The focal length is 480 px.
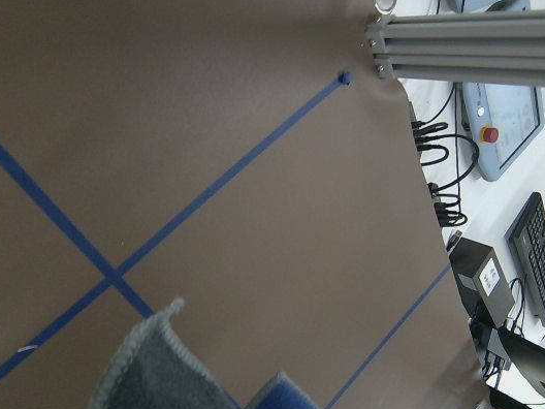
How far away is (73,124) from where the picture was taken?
14.75 inches

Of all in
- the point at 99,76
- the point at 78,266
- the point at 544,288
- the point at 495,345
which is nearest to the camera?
the point at 99,76

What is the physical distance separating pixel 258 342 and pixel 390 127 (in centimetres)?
31.1

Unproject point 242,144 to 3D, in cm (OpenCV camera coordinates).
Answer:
(-3.0, -6.0, 47.5)

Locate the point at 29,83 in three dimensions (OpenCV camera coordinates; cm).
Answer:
(-17.6, -8.8, 34.9)

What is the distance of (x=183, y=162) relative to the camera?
44.2cm

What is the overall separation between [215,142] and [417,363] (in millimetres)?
564

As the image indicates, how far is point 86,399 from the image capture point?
0.441 meters

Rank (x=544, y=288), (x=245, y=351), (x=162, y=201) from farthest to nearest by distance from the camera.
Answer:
(x=544, y=288) > (x=245, y=351) > (x=162, y=201)

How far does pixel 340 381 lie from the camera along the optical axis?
2.237 ft

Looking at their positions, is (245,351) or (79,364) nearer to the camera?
(79,364)

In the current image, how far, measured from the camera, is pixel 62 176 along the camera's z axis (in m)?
0.379

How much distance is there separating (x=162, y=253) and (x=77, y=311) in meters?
0.088

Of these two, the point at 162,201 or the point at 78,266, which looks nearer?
the point at 78,266

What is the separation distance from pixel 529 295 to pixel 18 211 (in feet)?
4.182

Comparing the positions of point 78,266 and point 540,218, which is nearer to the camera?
point 78,266

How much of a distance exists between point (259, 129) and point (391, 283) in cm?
34.2

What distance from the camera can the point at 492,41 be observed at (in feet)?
1.421

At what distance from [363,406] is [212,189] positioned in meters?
0.467

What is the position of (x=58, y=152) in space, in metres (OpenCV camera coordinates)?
(-0.166, -0.040, 0.373)

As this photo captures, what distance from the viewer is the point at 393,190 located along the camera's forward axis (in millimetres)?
645

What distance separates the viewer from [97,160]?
0.393 metres

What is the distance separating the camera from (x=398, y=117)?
0.612 meters
